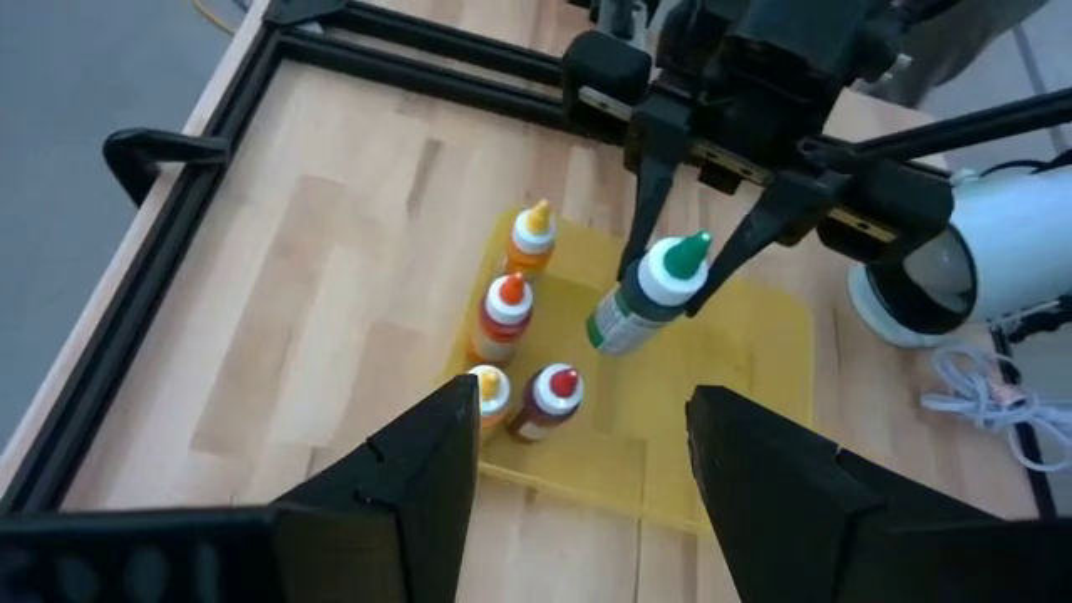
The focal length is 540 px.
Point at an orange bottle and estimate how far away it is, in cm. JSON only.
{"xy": [530, 245], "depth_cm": 35.1}
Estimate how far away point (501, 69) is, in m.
0.526
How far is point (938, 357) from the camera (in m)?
0.479
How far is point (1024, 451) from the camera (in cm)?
47.9
